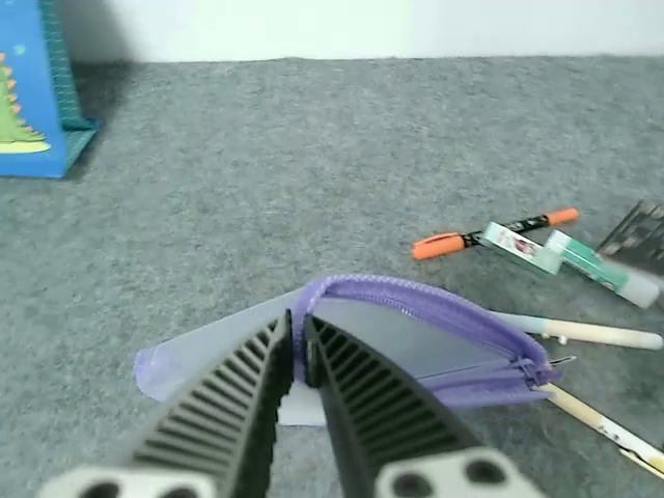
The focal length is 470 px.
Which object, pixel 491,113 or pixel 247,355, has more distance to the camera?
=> pixel 491,113
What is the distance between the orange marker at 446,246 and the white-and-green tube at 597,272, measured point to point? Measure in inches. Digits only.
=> 3.6
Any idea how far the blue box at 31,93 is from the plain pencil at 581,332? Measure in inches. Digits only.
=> 14.5
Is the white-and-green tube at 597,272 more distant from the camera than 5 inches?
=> Yes
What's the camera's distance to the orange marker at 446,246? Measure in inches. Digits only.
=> 12.2
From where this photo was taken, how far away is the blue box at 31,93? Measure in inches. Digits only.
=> 11.8
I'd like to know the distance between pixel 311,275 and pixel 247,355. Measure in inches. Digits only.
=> 8.0
